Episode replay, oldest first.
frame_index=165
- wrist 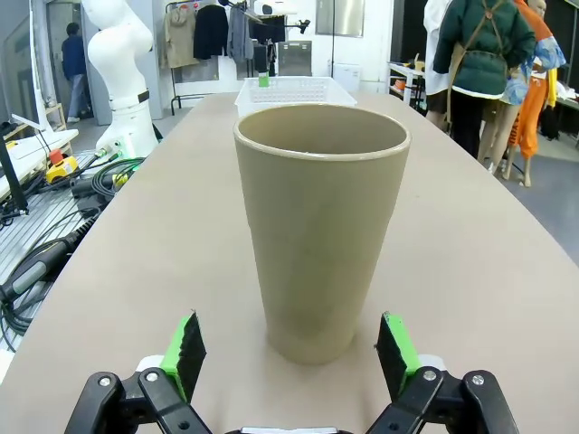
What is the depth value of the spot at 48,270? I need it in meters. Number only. 0.45
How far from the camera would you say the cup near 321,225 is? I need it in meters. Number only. 0.14
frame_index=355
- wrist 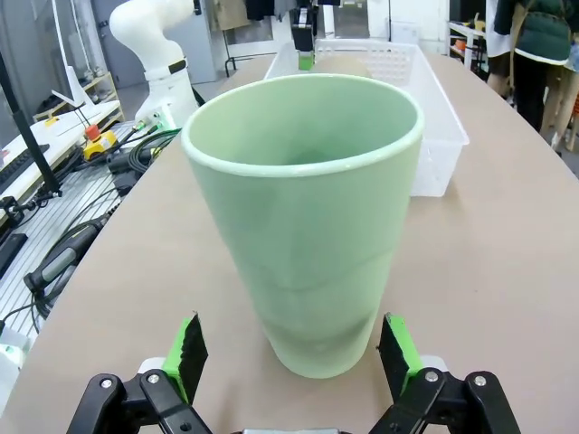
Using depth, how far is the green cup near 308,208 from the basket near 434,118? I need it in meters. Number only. 0.33
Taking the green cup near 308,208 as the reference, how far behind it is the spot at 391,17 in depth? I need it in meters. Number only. 3.06
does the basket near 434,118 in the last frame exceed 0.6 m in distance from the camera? No
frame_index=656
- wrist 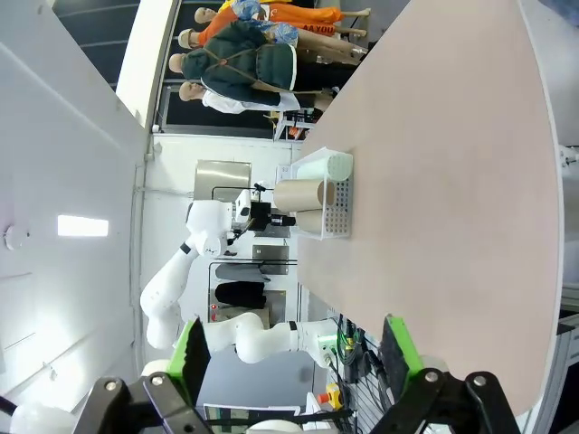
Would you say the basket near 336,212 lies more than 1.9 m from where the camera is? No
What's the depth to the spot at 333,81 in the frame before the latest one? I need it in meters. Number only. 0.13
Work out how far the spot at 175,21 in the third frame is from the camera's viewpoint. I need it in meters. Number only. 4.33
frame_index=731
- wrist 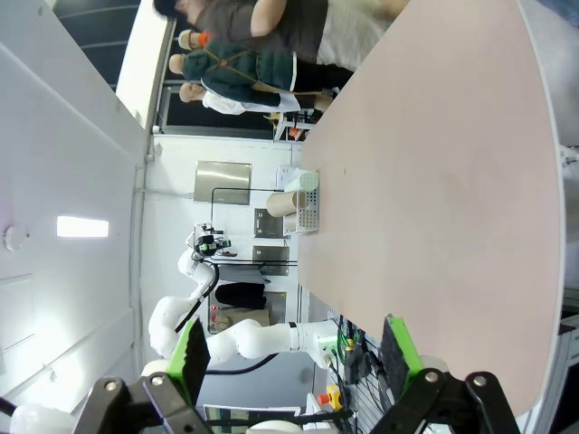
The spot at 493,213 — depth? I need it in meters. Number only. 0.31
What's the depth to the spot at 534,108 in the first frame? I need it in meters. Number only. 1.98
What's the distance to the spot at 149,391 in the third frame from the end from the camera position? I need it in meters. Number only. 0.09
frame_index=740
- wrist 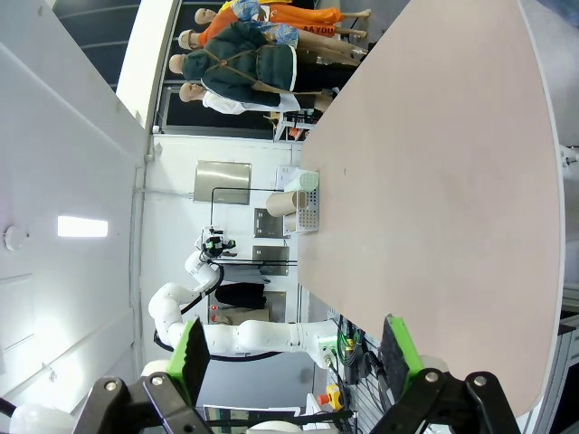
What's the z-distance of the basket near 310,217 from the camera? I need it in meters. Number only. 1.12
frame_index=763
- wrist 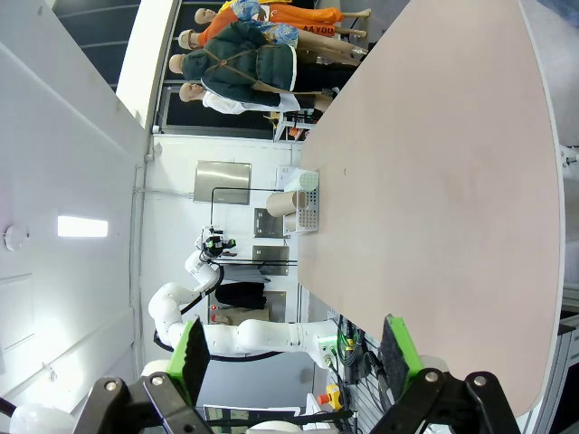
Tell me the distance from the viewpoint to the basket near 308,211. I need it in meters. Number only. 1.11
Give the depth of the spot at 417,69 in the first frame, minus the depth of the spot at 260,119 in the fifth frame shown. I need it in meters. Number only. -1.93
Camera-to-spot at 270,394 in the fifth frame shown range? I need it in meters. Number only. 4.37
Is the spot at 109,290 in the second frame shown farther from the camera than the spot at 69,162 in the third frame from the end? No
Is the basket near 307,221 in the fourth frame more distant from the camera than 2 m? No
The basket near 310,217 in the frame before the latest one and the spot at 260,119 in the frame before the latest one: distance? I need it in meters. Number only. 3.87
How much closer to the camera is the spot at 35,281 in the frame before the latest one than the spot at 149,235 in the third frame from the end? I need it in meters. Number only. 2.47
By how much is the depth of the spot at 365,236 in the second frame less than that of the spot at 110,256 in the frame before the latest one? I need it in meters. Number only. 3.18
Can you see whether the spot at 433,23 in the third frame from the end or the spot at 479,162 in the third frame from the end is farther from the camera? spot at 433,23 in the third frame from the end
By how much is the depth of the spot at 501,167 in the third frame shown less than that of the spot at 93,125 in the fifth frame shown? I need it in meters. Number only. 2.25
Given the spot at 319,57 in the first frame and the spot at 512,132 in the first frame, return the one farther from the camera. spot at 319,57 in the first frame
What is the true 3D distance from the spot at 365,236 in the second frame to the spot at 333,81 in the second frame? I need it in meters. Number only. 0.07
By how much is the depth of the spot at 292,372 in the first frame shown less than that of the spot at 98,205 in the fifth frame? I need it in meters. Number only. 2.67
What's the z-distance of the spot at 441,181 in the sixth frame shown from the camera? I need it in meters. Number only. 0.41
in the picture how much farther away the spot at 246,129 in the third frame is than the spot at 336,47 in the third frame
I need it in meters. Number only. 2.29
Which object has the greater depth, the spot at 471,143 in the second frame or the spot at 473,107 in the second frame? spot at 473,107 in the second frame
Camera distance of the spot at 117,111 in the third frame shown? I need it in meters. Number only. 3.05
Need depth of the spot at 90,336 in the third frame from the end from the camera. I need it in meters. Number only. 2.49
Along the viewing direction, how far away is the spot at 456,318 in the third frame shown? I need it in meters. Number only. 0.36
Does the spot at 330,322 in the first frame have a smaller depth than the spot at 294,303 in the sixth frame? Yes
